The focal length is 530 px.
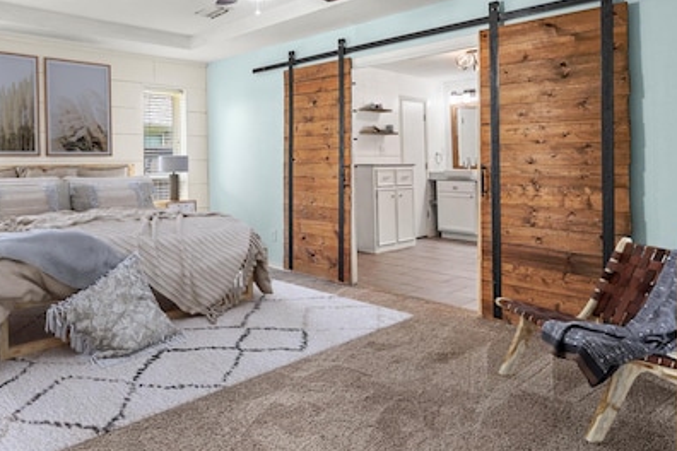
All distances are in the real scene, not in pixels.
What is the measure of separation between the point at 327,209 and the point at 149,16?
8.69 feet

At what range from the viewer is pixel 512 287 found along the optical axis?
4.25 m

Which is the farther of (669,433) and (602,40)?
(602,40)

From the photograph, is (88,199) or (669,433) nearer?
(669,433)

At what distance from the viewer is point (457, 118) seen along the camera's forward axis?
869 centimetres

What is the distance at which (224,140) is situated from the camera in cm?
652

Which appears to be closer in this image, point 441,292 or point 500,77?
point 500,77

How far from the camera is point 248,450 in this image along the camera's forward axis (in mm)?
2264

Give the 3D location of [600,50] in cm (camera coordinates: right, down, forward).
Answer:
(170, -117, 365)

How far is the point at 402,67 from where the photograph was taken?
296 inches

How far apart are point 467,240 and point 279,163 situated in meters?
3.55

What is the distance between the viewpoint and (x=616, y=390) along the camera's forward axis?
2489 mm

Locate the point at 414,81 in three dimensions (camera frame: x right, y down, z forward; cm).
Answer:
(114, -224, 817)

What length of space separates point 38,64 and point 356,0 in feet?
11.1

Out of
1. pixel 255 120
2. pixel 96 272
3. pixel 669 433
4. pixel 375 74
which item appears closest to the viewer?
pixel 669 433

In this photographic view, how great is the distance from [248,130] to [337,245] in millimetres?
1896

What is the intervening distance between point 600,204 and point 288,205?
3.04m

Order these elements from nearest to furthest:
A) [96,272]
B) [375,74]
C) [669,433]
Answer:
[669,433]
[96,272]
[375,74]

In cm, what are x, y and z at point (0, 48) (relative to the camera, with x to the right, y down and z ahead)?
(-340, -178, 473)

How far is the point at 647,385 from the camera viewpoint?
313 centimetres

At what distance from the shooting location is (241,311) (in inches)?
165

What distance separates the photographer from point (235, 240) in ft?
13.9

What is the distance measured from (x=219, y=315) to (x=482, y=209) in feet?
7.25
